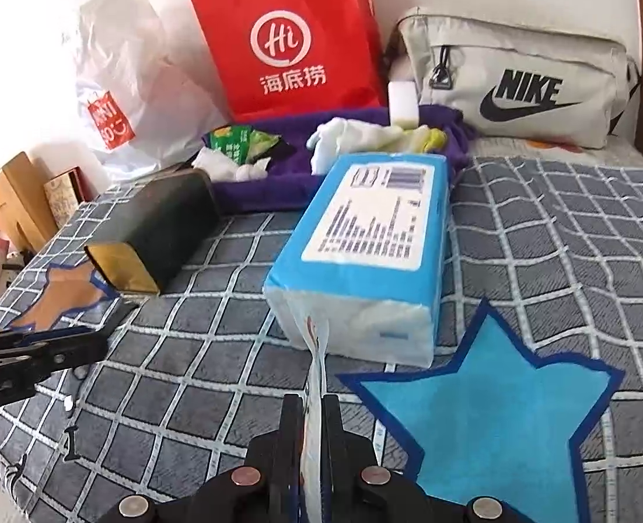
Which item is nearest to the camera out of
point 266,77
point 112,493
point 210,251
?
point 112,493

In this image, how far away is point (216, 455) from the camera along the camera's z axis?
0.555ft

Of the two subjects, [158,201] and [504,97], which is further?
[504,97]

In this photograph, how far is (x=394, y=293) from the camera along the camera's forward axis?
166 millimetres

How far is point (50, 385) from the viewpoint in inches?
9.10

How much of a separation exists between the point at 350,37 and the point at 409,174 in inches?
11.40

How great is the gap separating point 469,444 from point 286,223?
0.245 meters

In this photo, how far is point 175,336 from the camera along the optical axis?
250mm

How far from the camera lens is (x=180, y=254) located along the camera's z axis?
31.2cm

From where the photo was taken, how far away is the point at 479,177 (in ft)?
1.115

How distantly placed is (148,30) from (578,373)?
24.07 inches

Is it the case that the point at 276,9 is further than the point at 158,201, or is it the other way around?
the point at 276,9

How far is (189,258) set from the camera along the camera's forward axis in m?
0.325

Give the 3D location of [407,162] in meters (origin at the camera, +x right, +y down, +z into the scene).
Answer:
(0.064, -0.075, 0.257)

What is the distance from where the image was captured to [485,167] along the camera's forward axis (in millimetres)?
349

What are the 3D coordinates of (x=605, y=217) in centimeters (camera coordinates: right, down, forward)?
(27.1, -5.4, 26.4)

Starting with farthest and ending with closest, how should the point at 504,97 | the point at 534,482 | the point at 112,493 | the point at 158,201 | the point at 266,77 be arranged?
the point at 266,77, the point at 504,97, the point at 158,201, the point at 112,493, the point at 534,482

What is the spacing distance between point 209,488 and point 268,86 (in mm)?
520

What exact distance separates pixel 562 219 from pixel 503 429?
20.8 centimetres

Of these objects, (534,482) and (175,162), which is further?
(175,162)

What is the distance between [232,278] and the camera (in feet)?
0.927

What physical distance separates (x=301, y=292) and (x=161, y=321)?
149 millimetres

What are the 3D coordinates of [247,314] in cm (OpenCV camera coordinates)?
(-5.3, 3.7, 25.2)
